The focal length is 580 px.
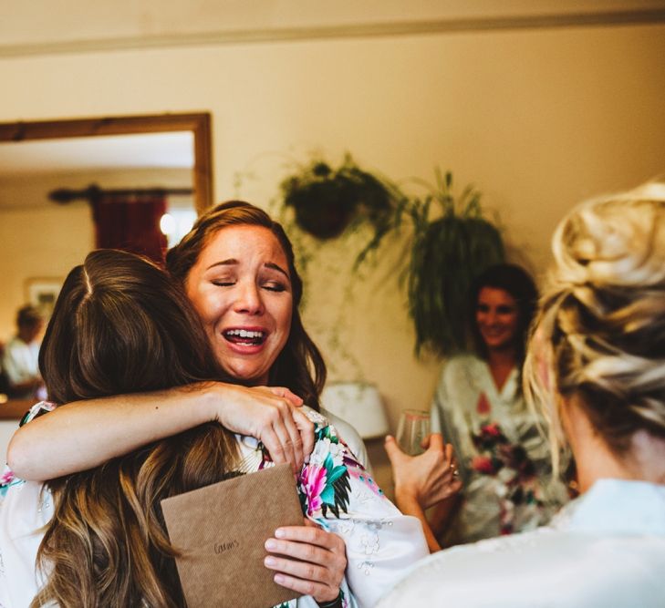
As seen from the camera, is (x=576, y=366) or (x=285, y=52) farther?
(x=285, y=52)

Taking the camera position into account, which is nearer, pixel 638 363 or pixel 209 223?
pixel 638 363

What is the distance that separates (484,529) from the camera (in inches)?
86.8

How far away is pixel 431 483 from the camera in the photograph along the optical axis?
1.25m

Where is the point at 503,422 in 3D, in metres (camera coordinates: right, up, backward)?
(0.68, -0.47, -2.31)

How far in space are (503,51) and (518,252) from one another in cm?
99

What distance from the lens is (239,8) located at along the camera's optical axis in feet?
9.12

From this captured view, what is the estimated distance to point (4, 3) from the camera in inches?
110

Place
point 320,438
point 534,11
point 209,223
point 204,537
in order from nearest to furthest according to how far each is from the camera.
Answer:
point 204,537
point 320,438
point 209,223
point 534,11

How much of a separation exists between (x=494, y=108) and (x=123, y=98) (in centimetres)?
187

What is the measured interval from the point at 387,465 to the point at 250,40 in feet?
7.26

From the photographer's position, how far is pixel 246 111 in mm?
2891

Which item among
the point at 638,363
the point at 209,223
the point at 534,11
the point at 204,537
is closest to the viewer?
the point at 638,363

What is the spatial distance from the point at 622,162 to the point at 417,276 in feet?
3.97

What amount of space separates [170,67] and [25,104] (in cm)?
80

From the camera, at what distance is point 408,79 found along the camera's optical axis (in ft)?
9.41

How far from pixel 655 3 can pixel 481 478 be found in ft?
7.91

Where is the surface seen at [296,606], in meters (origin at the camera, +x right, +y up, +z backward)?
(-0.06, -0.48, -0.92)

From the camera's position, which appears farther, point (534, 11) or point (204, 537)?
point (534, 11)

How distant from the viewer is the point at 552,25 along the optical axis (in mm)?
2852

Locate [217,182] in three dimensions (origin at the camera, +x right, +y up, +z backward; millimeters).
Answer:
(-577, 609, -2902)

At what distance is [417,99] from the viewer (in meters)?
2.87

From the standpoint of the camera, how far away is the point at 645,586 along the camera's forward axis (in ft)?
1.87
